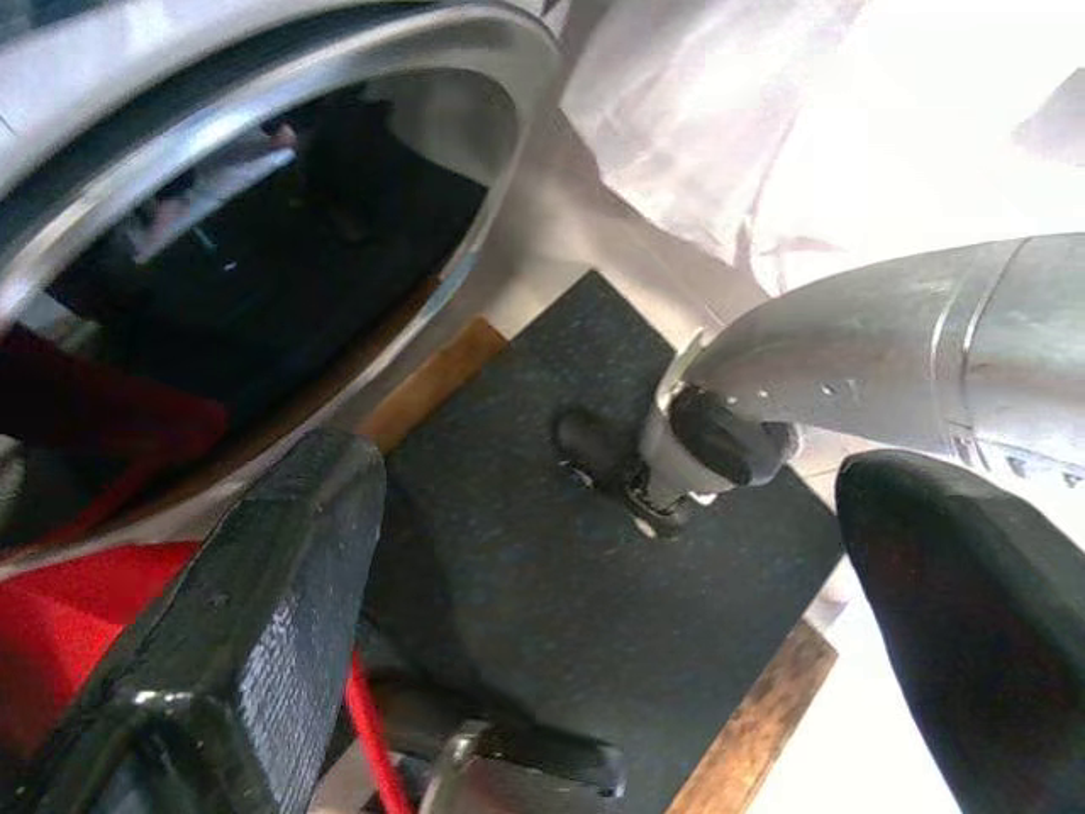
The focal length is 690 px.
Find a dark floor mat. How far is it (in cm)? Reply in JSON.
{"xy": [560, 680], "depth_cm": 72.1}
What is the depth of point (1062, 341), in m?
0.21
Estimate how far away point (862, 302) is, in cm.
29.5
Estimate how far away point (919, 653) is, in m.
0.08
